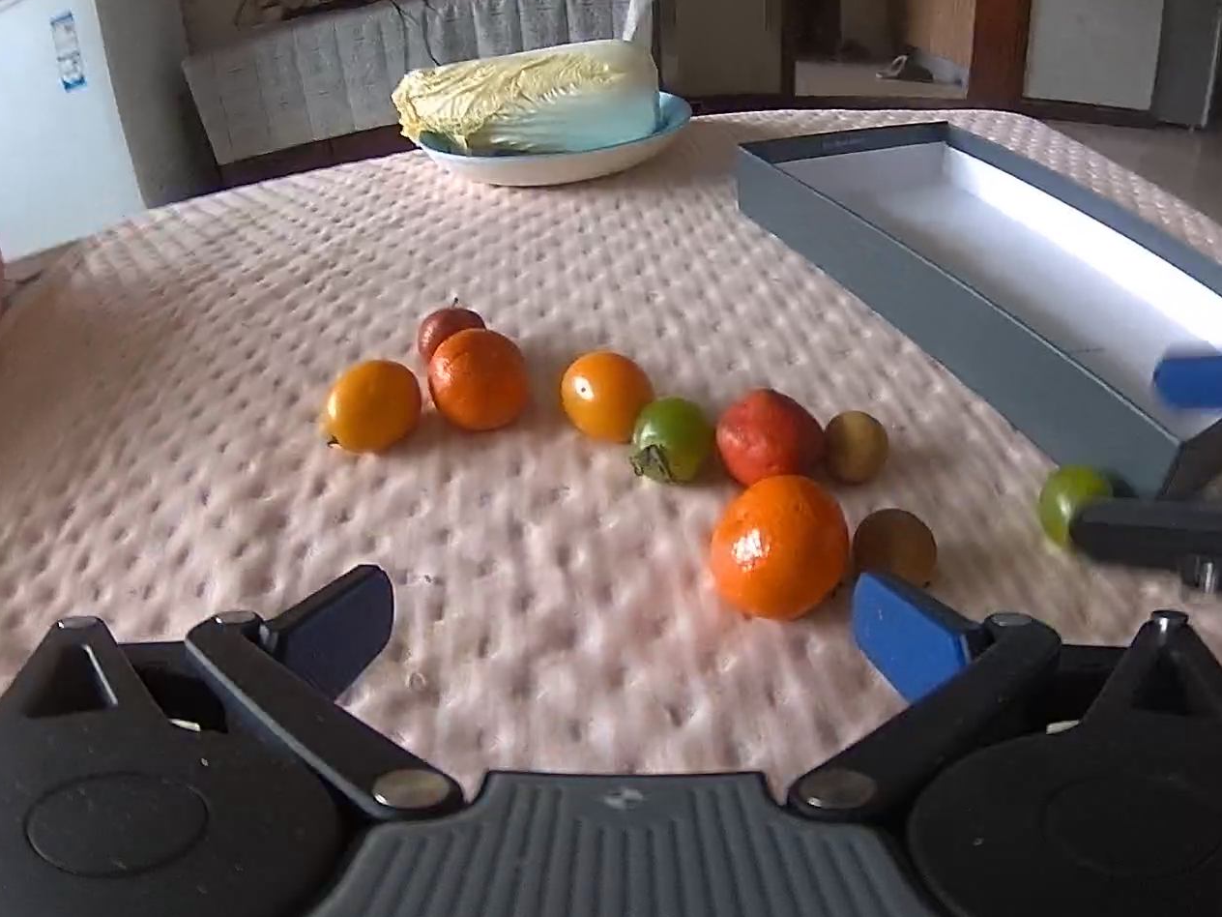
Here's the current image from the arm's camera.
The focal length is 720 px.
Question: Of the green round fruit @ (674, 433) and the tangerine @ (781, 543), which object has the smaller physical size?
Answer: The green round fruit

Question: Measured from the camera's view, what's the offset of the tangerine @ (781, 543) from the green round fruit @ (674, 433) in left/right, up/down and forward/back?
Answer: Right by 2.4 cm, down by 2.6 cm, back by 5.3 cm

